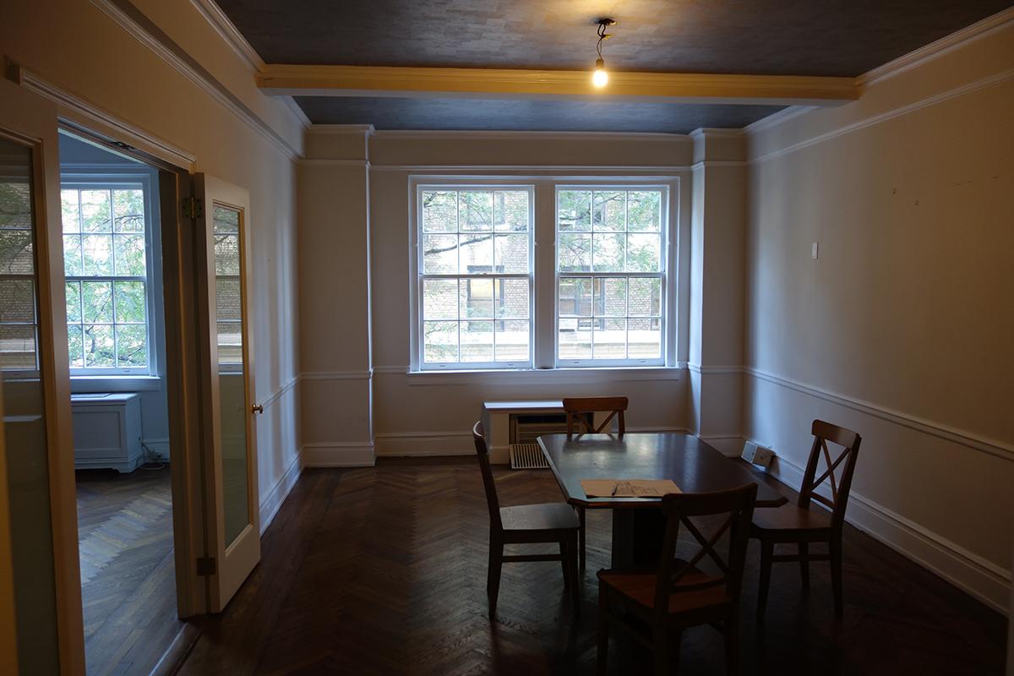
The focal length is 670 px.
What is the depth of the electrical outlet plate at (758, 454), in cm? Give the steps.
Edges: (743, 444), (774, 456)
Actual size ≈ 28.3 cm
Size in pixels = √((774 - 743)² + (456 - 444)²) = 33 px
Depth = focal length × actual size / size in pixels = 670 × 28.3 / 33 = 574.6 cm
